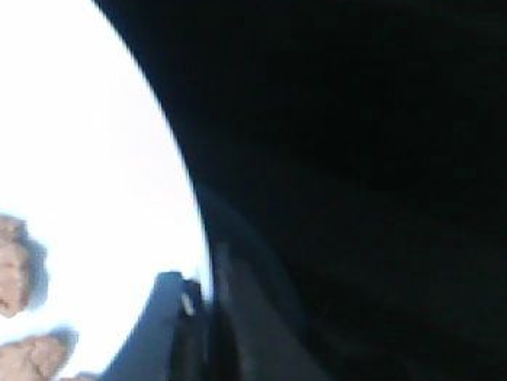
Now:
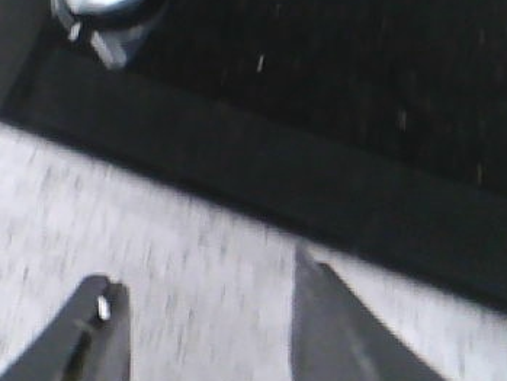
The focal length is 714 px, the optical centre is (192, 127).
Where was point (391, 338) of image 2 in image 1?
on the gripper
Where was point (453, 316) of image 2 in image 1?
out of view
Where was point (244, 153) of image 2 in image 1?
out of view
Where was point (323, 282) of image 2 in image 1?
on the gripper
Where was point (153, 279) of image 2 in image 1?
out of view
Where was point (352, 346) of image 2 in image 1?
on the gripper
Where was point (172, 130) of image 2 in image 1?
out of view
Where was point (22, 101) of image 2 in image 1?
out of view
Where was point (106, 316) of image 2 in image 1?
on the gripper
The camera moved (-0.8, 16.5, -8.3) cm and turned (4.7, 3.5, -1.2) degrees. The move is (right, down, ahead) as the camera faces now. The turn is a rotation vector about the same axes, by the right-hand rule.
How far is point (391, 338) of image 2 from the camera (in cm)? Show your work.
Same point in image 1: it moves with the camera, so can't triangulate
Estimated depth ≈ 8.8 cm
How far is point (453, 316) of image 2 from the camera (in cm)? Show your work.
Same point in image 1: out of view, so can't triangulate
Estimated depth ≈ 22.1 cm
